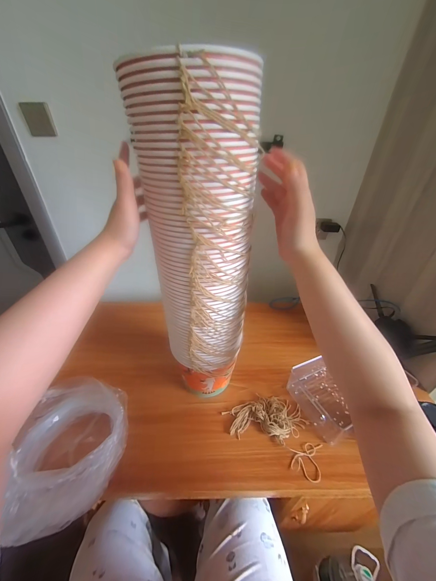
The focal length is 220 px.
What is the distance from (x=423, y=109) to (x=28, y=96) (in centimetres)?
114.9

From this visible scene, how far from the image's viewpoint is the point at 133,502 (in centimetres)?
58.8

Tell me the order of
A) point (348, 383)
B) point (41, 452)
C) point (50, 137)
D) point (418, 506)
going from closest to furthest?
1. point (418, 506)
2. point (348, 383)
3. point (41, 452)
4. point (50, 137)

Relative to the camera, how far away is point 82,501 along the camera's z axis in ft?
1.15

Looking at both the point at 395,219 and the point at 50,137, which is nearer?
the point at 395,219

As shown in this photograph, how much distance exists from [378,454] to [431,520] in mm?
74

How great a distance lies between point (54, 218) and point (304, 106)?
972 mm

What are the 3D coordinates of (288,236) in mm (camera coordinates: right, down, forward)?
(96, -74, 299)

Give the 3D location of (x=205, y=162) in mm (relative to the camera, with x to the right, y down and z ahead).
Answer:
(-14, -140, 240)

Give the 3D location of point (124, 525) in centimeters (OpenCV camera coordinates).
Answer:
(-22.3, 56.3, 52.2)

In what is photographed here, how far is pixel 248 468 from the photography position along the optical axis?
436 mm

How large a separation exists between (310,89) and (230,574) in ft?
3.92

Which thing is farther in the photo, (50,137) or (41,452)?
(50,137)

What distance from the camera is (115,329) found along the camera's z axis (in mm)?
661

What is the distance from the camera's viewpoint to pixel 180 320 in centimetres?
39.1

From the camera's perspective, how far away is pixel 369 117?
649 millimetres

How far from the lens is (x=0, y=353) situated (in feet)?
0.72

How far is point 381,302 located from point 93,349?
89.5 centimetres

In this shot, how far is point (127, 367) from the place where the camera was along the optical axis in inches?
26.54

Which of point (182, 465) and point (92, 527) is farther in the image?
point (92, 527)

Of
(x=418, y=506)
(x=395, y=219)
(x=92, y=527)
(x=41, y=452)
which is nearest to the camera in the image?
(x=418, y=506)

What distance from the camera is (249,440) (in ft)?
1.51

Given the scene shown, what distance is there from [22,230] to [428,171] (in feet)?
4.62
